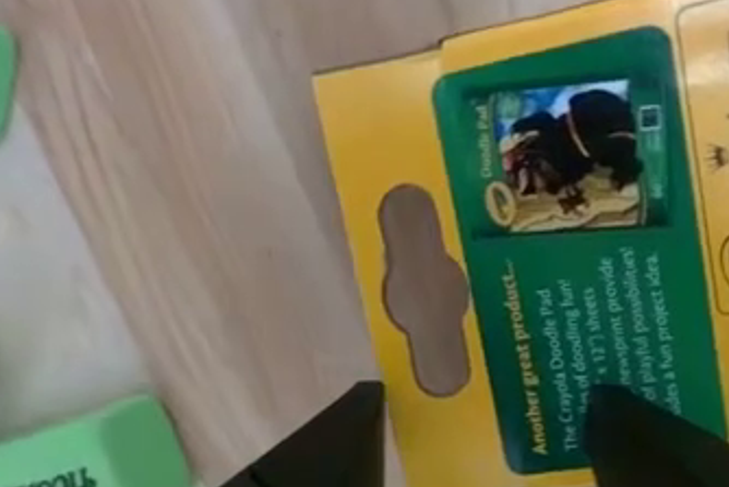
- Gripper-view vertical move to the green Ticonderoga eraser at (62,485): down
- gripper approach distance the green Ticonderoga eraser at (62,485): 1.2 cm
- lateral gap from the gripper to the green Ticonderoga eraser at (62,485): 7.6 cm left
